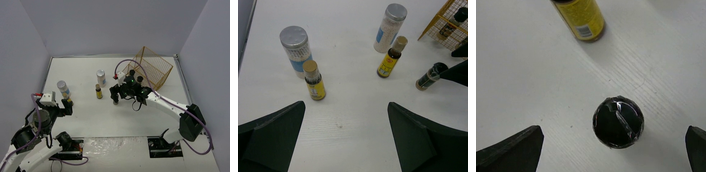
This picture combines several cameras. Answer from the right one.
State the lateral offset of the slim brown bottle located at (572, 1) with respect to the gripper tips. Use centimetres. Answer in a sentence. Compared with the fingertips, the slim brown bottle located at (572, 1) sits off to the side by 3.6 centimetres to the left.
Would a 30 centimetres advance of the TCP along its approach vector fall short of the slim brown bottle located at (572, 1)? No
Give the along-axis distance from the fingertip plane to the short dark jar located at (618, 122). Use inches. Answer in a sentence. Depth-wise, along the approach, the short dark jar located at (618, 122) lies in front of the fingers by 1.0 inches.
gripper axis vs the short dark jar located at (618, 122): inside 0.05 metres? Yes
